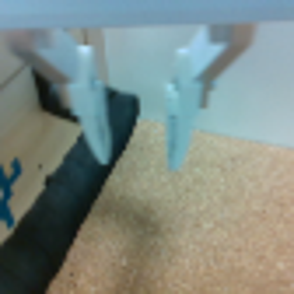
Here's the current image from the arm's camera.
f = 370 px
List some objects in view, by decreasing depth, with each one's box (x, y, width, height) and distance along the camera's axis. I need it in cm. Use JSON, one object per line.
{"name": "light wooden board", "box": [0, 112, 80, 108], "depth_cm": 30.2}
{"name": "black fabric tube", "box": [0, 91, 140, 203], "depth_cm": 18.4}

